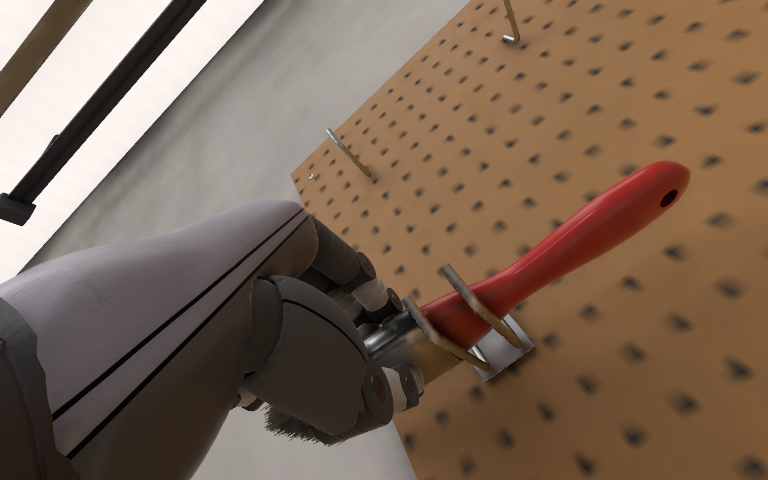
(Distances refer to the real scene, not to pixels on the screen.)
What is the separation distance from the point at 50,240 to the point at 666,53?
1.720 meters

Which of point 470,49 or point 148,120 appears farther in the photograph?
point 148,120

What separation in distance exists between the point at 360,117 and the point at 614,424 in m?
0.353

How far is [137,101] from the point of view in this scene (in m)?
1.071

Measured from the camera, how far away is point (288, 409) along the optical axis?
82mm

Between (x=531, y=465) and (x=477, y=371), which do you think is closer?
(x=531, y=465)

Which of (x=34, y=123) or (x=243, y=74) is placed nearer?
(x=243, y=74)

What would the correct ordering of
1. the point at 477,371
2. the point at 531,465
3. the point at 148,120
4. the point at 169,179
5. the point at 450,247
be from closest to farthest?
the point at 531,465, the point at 477,371, the point at 450,247, the point at 169,179, the point at 148,120

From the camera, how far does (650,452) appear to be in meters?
0.140

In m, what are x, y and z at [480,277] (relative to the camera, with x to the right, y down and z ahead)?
(0.064, 0.025, 0.216)

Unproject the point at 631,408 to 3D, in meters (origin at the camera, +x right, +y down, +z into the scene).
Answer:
(0.114, 0.078, 0.149)

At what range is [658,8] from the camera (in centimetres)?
23.2

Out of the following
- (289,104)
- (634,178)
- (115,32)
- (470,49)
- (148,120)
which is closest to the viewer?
(634,178)

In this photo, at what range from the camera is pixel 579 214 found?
0.140 metres

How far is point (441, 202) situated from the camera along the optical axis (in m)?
0.261

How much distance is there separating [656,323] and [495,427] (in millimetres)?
96

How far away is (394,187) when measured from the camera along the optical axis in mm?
298

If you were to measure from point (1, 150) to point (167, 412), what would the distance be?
1.553 metres

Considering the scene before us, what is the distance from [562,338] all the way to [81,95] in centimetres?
142.8

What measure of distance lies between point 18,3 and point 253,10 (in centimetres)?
57.9

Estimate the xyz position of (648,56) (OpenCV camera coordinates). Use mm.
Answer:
(180, -125, 220)

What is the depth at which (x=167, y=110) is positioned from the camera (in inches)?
42.69

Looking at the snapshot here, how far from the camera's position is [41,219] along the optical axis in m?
1.174
